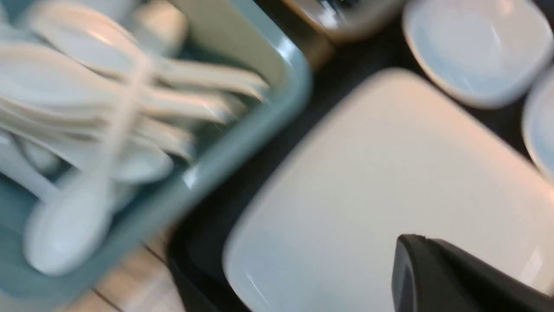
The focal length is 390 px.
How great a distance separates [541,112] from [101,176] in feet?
1.163

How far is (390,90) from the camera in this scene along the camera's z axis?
32.7 cm

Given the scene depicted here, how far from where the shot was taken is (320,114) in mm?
322

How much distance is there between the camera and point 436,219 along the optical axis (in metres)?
0.320

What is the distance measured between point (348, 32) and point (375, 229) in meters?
0.152

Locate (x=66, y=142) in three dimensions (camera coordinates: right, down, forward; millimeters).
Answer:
(-144, -13, 268)

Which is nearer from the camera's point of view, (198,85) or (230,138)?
(230,138)

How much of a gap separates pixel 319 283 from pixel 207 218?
0.325 ft

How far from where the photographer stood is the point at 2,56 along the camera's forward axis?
24.2 cm

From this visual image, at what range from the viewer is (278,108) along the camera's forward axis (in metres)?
0.234

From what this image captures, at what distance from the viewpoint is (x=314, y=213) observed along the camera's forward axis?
30.6 cm

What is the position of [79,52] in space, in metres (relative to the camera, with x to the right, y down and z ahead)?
(-0.131, -0.072, 0.260)

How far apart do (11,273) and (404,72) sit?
0.308 metres

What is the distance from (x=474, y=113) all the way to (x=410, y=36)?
86mm

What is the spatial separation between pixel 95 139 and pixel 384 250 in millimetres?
228

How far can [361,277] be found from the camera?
0.305 m

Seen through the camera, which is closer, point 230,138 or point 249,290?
point 230,138

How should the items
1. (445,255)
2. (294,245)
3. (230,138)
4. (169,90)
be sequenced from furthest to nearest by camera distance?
(294,245) > (169,90) > (230,138) > (445,255)

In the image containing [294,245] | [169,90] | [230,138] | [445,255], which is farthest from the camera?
[294,245]

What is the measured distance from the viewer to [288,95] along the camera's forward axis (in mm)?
236

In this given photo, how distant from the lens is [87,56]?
0.261 meters

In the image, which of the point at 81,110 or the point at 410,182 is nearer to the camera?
the point at 81,110

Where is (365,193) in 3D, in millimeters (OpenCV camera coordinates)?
(70, 26, 315)
